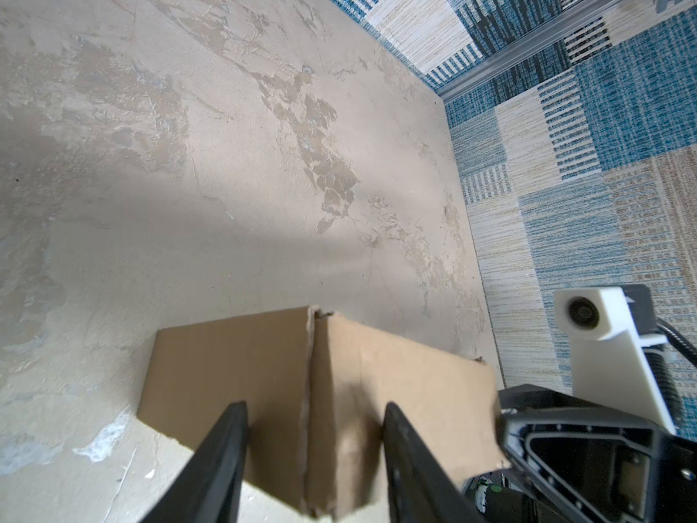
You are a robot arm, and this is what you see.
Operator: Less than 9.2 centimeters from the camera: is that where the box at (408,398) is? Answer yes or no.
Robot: No.
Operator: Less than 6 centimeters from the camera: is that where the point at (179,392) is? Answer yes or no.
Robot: No.
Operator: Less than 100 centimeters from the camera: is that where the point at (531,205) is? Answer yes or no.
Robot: Yes.
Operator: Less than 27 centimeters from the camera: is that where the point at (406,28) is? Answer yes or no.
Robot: No.
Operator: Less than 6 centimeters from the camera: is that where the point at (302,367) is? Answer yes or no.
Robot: No.
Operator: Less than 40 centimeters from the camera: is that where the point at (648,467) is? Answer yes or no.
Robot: Yes.
